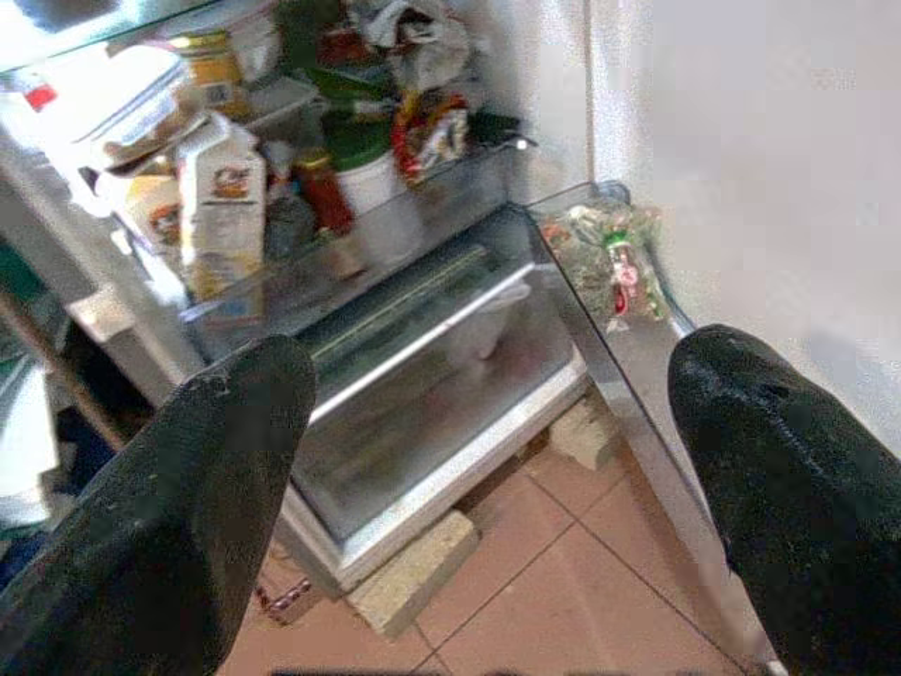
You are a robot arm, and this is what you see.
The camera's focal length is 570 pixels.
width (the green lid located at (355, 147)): 2.7 inches.
